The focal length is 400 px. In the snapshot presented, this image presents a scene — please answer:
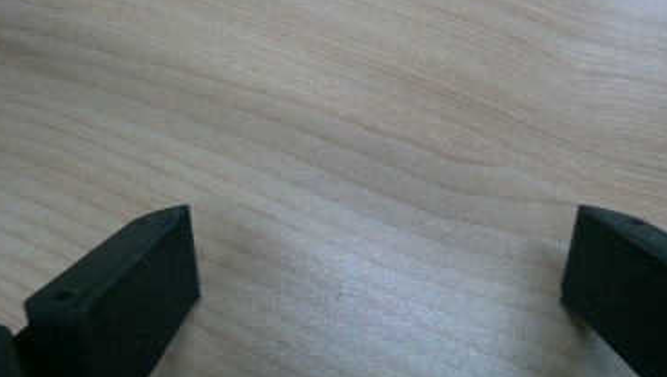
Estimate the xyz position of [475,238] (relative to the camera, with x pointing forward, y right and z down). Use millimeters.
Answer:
(102, 37, 13)

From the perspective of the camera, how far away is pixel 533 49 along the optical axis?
133mm

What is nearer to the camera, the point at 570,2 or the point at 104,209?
the point at 104,209

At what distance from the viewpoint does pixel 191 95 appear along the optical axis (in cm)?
12.8

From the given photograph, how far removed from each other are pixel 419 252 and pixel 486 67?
7.0cm

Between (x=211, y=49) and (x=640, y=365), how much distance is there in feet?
0.47

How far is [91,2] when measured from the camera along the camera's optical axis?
0.15 metres

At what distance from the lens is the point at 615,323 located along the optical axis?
7.0cm

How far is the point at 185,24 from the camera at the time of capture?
14.4 cm

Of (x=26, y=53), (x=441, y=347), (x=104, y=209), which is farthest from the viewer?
(x=26, y=53)

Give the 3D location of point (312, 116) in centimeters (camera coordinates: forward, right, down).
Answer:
(12.3, -0.6, -2.2)

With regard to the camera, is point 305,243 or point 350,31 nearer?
point 305,243

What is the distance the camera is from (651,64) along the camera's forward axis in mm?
128

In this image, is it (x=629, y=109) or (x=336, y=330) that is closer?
(x=336, y=330)

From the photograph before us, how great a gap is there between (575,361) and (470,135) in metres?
0.07

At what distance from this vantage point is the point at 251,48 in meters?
0.14

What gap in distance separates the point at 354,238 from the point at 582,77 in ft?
0.31

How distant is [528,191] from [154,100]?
117 mm

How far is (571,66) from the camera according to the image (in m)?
0.13

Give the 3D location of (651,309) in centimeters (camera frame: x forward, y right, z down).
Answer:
(6.3, 5.3, 2.0)

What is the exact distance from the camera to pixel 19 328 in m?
0.10

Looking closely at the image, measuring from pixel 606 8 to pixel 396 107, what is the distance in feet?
0.30

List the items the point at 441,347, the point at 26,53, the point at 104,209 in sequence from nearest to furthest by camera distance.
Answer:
the point at 441,347 < the point at 104,209 < the point at 26,53
